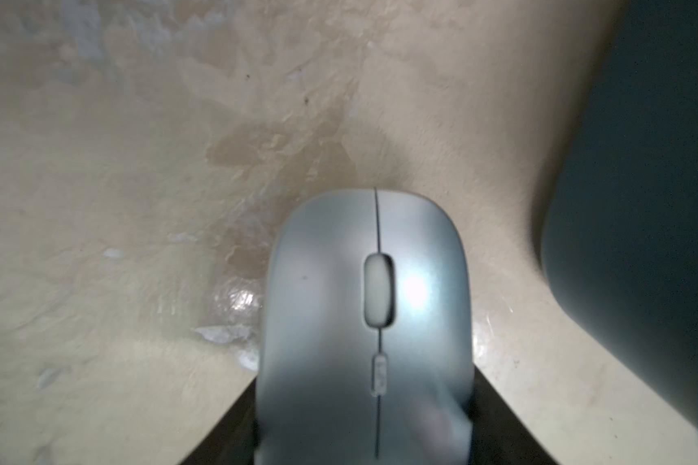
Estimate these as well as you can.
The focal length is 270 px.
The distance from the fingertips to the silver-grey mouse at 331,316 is 4 cm.
